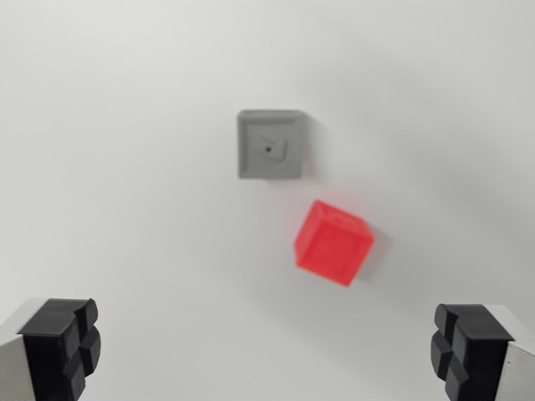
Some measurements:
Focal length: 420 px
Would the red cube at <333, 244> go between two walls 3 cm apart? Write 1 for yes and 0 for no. 0
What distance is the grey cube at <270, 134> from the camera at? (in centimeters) 35.6 cm
